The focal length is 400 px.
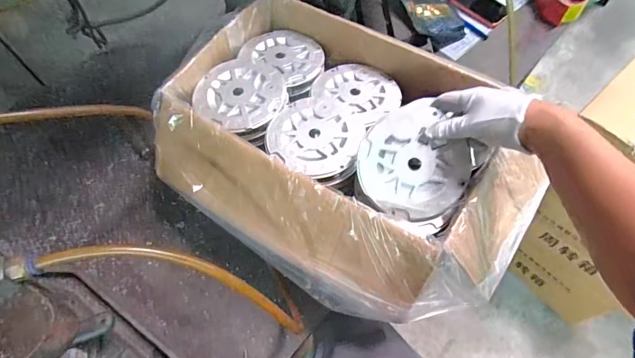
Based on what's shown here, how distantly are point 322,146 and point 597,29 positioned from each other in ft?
6.115

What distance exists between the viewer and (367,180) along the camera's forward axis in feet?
1.628

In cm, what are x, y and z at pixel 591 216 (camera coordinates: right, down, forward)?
(25.2, 3.5, 35.8)

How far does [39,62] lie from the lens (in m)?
0.970

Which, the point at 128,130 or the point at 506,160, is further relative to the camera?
the point at 128,130

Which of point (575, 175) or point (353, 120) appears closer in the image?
point (575, 175)

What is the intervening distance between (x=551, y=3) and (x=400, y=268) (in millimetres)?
773

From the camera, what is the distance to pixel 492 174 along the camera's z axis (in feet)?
1.608

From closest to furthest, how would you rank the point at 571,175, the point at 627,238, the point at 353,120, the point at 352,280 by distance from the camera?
1. the point at 627,238
2. the point at 571,175
3. the point at 352,280
4. the point at 353,120

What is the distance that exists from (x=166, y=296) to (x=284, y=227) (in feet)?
0.875

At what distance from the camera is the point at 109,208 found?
0.739m

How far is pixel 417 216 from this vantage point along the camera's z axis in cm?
49.4

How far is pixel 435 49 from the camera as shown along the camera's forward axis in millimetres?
863

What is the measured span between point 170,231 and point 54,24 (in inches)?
24.35

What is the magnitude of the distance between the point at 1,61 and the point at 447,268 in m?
1.031

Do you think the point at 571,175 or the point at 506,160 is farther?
the point at 506,160

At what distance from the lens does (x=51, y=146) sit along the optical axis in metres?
0.802

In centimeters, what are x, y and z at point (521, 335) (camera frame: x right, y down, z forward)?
(63.2, 48.5, 120.3)

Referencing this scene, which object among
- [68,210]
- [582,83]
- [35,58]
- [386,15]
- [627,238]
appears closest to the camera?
[627,238]

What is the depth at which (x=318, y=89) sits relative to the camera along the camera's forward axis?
62.1cm

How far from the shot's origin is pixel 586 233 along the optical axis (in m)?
0.364

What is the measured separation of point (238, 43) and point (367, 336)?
0.499 m

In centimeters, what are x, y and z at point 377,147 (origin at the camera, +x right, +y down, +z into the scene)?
(7.5, -3.9, 49.2)
